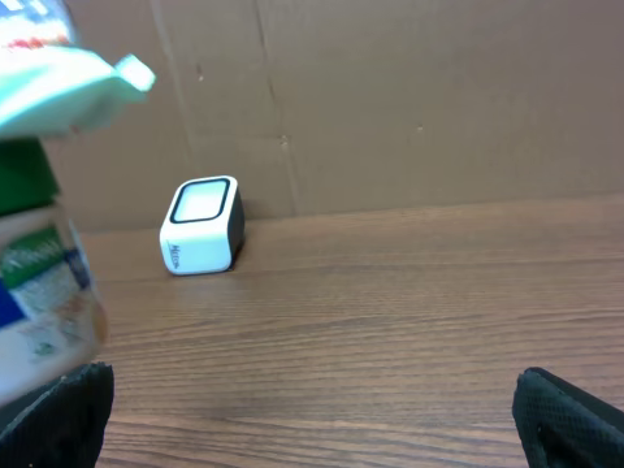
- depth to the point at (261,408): 32.5 cm
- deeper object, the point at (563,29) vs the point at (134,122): The point at (134,122)
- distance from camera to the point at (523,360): 32.1 cm
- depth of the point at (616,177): 52.8 cm
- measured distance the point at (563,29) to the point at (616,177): 19.9 cm
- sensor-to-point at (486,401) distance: 29.5 cm
